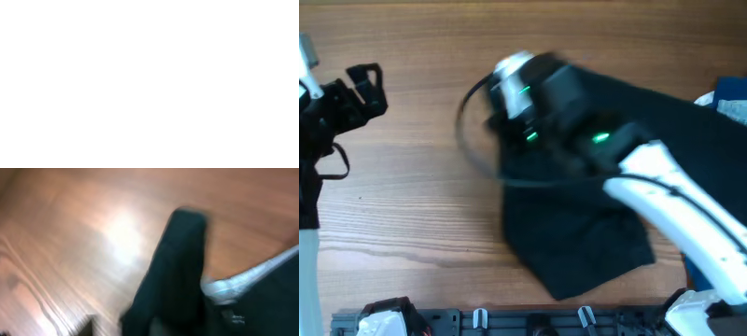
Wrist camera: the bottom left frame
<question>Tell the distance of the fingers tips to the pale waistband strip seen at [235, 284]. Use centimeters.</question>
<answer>27.8</answer>
